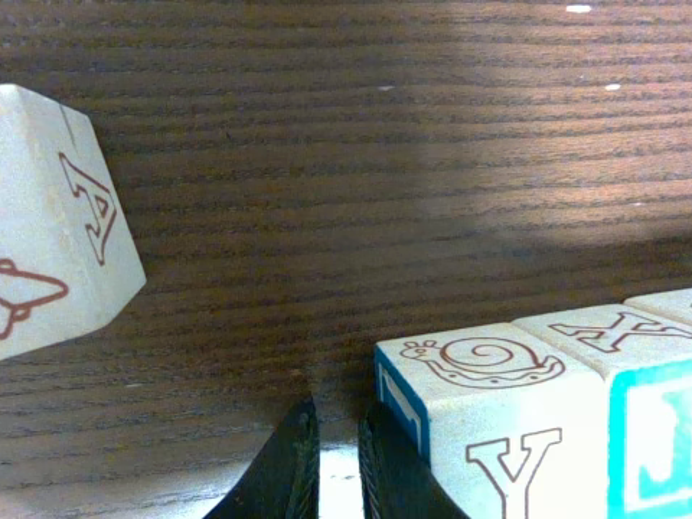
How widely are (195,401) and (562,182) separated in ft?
0.292

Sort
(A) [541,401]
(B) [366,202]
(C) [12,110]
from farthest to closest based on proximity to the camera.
(B) [366,202] > (A) [541,401] > (C) [12,110]

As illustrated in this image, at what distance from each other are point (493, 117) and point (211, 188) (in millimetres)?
58

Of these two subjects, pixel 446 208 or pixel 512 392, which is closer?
pixel 512 392

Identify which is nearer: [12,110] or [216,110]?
[12,110]

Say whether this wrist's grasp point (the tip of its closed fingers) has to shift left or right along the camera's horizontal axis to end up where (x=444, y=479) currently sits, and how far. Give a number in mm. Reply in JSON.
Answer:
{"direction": "right", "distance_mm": 18}

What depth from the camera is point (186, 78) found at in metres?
0.082

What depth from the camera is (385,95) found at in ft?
0.295

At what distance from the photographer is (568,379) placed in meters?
0.074

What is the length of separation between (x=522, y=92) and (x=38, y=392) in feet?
0.363

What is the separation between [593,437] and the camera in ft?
0.246

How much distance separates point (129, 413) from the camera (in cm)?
8.9

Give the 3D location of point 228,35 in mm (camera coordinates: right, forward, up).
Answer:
(-21, 82, 40)

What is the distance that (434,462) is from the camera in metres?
0.071

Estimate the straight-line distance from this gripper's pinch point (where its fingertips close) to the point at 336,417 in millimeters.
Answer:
3

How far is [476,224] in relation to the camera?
0.098m

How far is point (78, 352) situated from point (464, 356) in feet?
0.234

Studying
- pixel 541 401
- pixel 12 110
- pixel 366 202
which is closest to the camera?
pixel 12 110

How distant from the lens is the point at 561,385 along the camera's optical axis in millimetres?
73

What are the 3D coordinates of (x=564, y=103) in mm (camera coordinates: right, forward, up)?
(46, 98, 33)

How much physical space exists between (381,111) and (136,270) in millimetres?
54

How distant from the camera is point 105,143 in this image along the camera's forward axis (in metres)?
0.081

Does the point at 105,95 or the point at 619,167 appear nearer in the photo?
the point at 105,95

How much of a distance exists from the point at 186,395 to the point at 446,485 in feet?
0.168

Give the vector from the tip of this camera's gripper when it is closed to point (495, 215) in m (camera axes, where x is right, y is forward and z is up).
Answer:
(0.034, 0.004, 0.043)

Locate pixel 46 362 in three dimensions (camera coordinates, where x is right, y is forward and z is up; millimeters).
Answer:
(-55, 85, -19)
